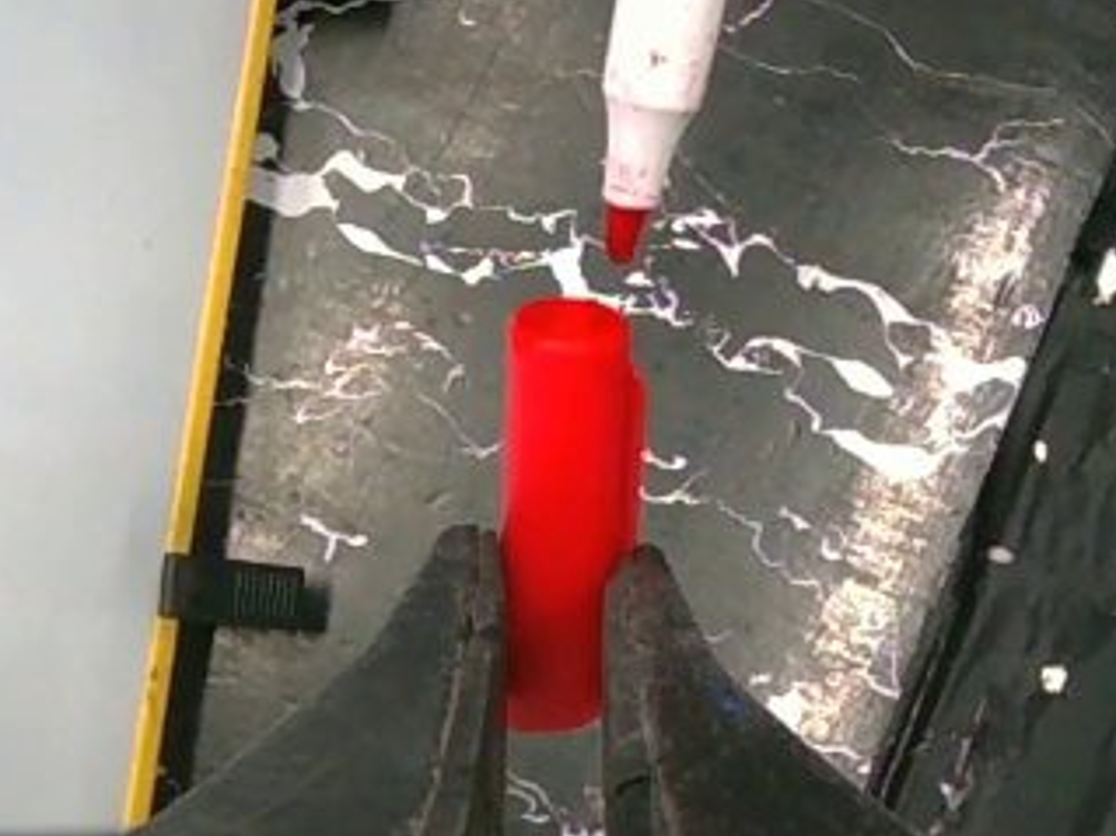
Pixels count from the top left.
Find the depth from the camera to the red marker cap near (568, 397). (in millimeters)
132
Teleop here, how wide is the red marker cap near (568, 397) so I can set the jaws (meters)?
0.012
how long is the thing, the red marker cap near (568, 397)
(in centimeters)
3.8
